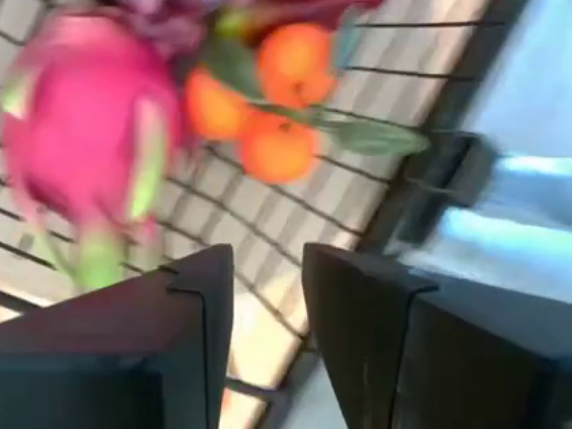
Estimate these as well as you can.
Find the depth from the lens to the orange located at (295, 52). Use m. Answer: 0.215
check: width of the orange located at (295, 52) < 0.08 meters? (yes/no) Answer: Yes.
